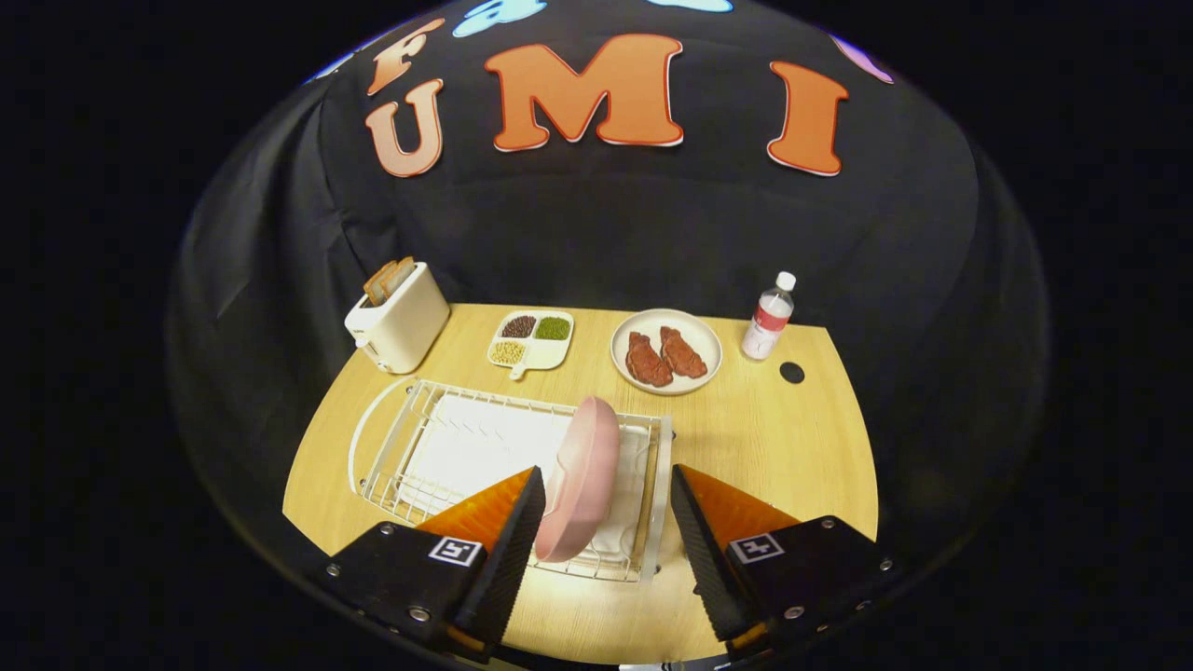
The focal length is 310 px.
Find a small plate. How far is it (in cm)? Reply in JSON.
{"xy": [644, 322], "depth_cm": 57.5}
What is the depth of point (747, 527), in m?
0.08
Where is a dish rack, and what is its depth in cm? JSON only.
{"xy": [470, 436], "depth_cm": 39.5}
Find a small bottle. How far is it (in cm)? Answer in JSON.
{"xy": [772, 313], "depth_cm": 42.2}
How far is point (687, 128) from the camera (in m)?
0.36
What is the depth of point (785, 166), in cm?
35.9
